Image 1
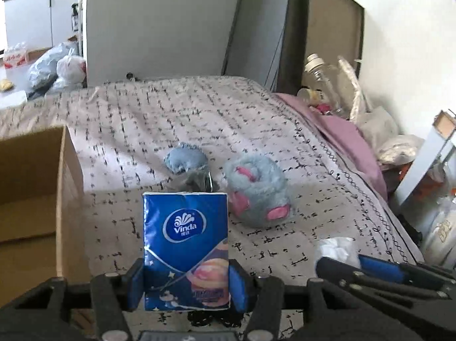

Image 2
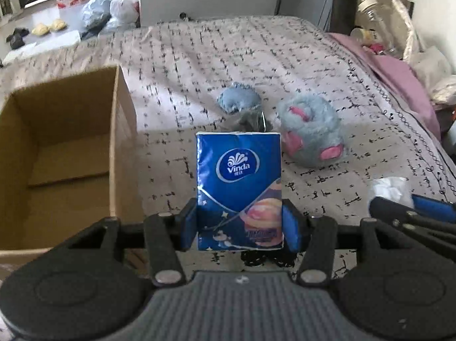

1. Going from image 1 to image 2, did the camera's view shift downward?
yes
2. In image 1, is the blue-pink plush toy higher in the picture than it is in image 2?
no
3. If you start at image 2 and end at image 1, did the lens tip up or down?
up
